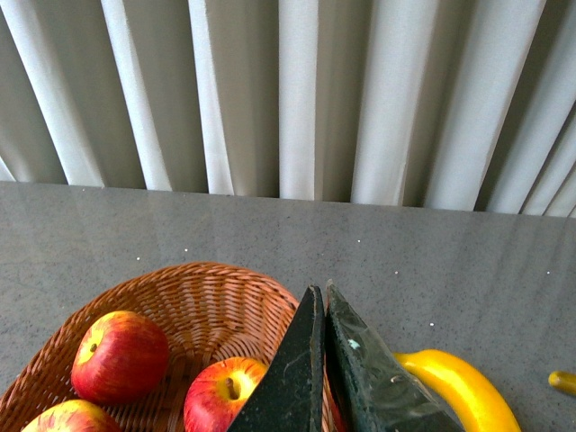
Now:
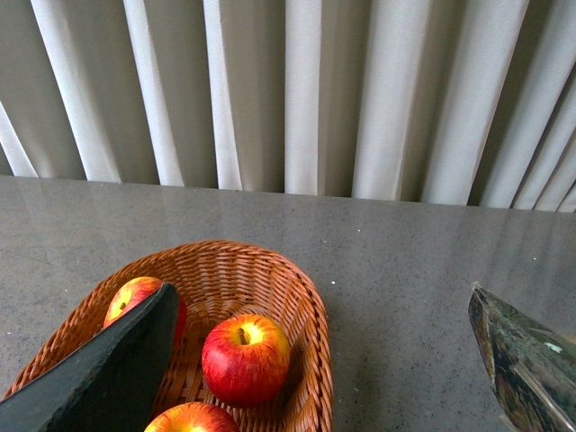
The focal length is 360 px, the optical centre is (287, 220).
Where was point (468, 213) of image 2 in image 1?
[475, 220]
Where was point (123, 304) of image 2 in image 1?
[94, 346]
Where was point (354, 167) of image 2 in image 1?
[353, 170]
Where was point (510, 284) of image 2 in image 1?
[523, 304]
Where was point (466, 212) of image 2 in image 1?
[473, 219]
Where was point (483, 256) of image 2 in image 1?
[493, 271]
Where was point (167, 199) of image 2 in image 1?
[154, 206]
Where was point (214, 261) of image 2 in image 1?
[200, 285]
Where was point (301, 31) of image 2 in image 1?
[295, 24]
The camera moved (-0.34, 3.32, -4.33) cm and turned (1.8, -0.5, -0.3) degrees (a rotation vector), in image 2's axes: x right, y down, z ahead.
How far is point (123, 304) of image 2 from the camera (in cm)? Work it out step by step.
Match in image 1: (94, 346)
Lens distortion: small
Corrected for the turn = (94, 346) rotated by (-1.8, 0.5, 0.3) degrees = (95, 357)
Parallax in y = 357 − 304 = 53 px
Pixels from centre = 357 − 220 = 137 px
Depth = (focal length × move down − pixels from centre × move ahead) / parallax = (360 × 3.32 − 137 × (-4.33)) / 53 = (1195.2 − (-593.21)) / 53 = 1788.41 / 53 = 33.7 cm
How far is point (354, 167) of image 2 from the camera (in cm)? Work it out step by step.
Match in image 1: (353, 170)
Lens distortion: small
Corrected for the turn = (353, 170) rotated by (-1.8, 0.5, 0.3) degrees = (356, 182)
Parallax in y = 182 − 167 = 15 px
Pixels from centre = 182 − 220 = -38 px
Depth = (focal length × move down − pixels from centre × move ahead) / parallax = (360 × 3.32 − (-38) × (-4.33)) / 15 = (1195.2 − 164.54) / 15 = 1030.66 / 15 = 68.7 cm
